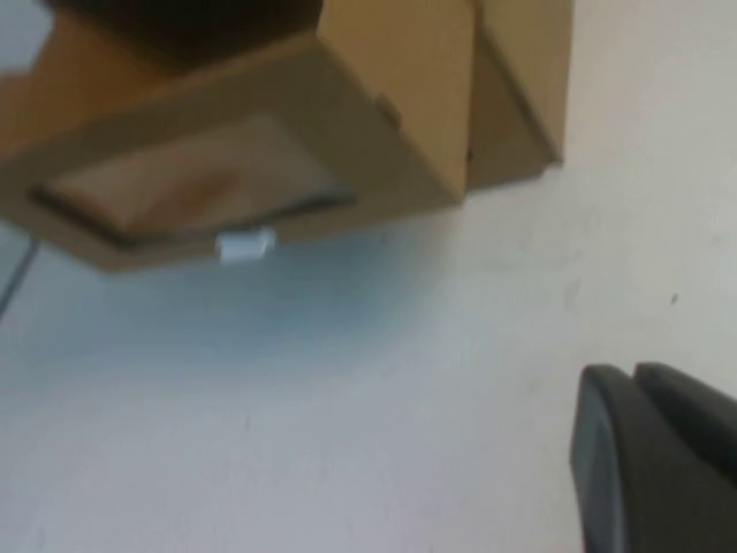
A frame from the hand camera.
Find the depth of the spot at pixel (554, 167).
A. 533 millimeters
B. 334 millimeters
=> A
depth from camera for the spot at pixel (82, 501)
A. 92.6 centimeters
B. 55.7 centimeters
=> B
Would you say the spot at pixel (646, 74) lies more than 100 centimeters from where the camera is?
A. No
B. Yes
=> A
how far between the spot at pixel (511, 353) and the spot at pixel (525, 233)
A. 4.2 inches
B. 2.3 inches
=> A
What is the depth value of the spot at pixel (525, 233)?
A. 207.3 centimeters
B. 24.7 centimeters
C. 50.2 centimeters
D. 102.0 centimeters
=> C
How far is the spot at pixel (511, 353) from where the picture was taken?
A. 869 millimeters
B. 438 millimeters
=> B
